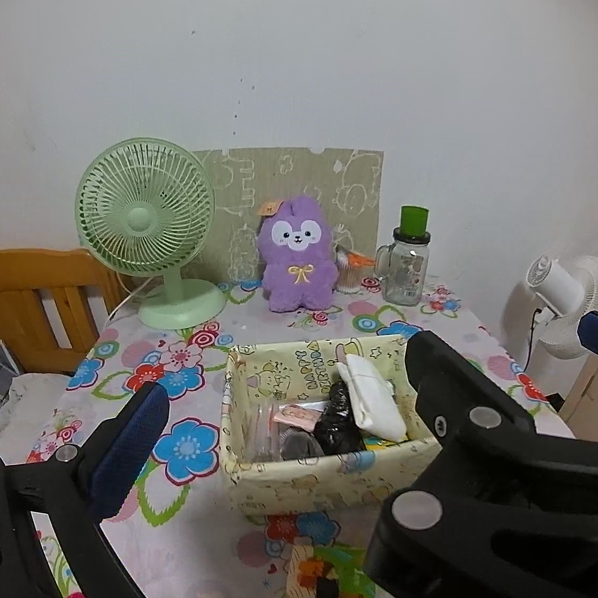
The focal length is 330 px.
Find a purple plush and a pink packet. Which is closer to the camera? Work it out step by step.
Purple plush: pixel (296, 260), depth ≈ 57.2 cm
Pink packet: pixel (296, 415), depth ≈ 30.6 cm
Depths: 30.6 < 57.2
Answer: pink packet
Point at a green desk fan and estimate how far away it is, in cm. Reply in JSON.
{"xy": [151, 234], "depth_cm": 41.7}
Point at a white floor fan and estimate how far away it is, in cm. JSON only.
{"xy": [569, 301], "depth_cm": 60.9}
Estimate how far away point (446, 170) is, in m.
0.640
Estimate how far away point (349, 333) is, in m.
0.533
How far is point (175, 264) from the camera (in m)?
0.481
